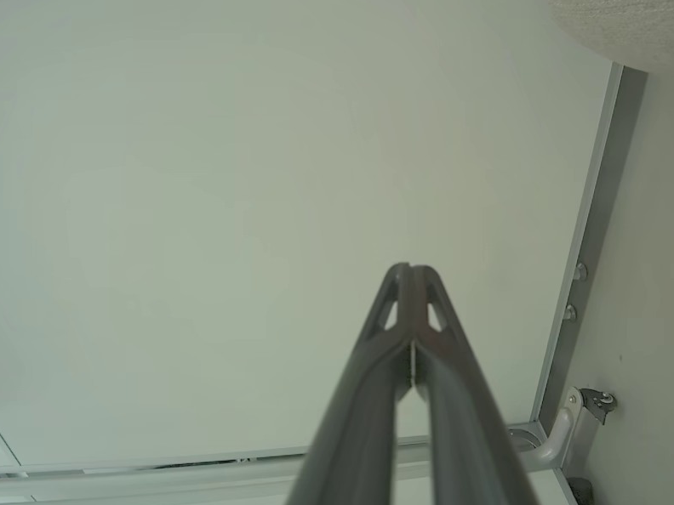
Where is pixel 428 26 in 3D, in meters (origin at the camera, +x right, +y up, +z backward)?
(0.129, 0.322, -0.569)

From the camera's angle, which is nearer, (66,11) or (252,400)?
(66,11)

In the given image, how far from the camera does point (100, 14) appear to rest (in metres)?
0.584

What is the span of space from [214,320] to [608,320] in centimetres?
74.8

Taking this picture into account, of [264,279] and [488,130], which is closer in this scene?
[488,130]

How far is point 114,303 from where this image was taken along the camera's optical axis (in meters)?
0.801

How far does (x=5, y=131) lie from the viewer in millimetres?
657

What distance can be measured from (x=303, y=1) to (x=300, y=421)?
81.4cm

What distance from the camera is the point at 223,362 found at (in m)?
0.867

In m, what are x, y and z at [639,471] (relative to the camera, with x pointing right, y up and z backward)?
(0.528, -0.388, -0.662)

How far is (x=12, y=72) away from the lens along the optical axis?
0.618 meters

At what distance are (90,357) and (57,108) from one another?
472 mm

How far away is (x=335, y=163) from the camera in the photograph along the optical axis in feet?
2.203

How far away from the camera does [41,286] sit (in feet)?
2.572

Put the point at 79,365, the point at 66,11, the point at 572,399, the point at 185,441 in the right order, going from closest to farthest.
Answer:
the point at 66,11 < the point at 572,399 < the point at 79,365 < the point at 185,441

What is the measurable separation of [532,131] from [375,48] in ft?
0.914

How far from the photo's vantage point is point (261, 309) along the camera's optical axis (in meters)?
0.805

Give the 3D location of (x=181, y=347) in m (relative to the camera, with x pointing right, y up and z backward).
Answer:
(-0.294, -0.182, -0.850)

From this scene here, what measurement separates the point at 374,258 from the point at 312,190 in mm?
165

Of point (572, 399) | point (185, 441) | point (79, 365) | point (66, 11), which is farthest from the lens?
point (185, 441)

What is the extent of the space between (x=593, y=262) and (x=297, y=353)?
0.624m

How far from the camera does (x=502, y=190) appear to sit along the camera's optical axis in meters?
0.679

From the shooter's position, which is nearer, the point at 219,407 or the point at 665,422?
the point at 665,422
